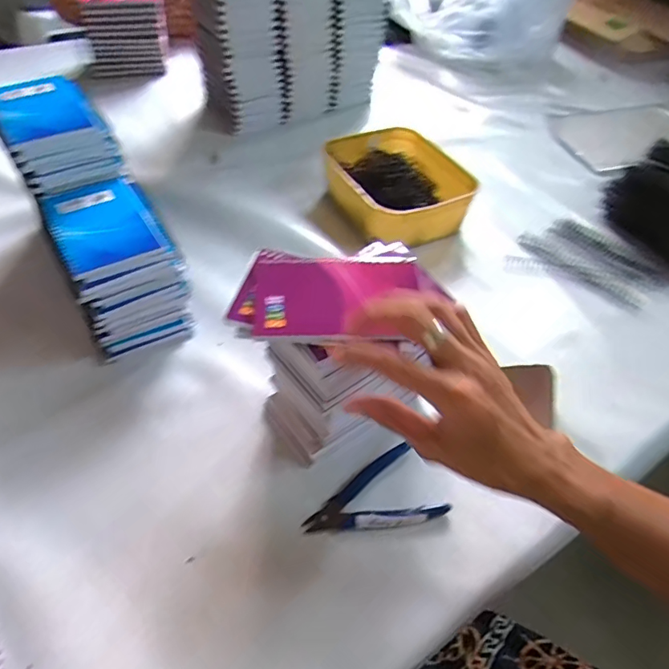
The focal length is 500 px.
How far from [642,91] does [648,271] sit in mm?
593

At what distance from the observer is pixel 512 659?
517 mm

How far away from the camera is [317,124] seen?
0.911m

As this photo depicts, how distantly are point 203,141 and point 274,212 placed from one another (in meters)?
0.222

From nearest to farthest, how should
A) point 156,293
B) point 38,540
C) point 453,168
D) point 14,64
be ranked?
point 38,540 < point 156,293 < point 453,168 < point 14,64

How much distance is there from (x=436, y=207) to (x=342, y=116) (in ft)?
1.367

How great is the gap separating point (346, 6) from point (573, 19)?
0.698 metres

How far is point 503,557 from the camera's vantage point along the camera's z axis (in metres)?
0.395

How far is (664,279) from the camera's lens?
25.18 inches

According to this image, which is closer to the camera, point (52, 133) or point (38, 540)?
point (38, 540)

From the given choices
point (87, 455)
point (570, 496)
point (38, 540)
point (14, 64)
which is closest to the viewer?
point (570, 496)

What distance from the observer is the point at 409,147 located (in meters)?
0.730

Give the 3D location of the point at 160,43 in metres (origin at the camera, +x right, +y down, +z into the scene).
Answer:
(-0.339, -0.564, 0.970)

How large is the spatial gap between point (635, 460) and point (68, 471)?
51.9cm

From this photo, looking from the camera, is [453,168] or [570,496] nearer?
[570,496]

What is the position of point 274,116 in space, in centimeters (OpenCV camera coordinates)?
(-10.3, -37.6, 86.2)

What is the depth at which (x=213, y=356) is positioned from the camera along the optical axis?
519mm

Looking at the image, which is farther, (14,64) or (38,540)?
(14,64)

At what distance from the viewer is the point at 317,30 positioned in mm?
813

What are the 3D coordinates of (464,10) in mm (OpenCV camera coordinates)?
(266, -665, 1026)

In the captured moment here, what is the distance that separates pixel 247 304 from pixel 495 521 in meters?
0.266

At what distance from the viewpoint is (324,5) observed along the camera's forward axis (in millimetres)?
795

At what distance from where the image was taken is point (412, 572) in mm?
388
